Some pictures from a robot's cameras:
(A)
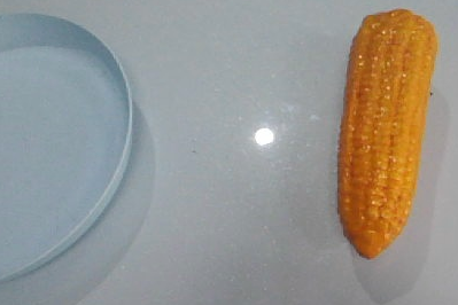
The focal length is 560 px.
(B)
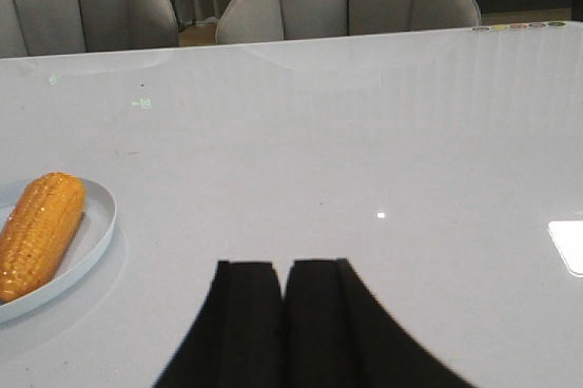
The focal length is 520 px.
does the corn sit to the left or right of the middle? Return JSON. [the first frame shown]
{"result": "right"}
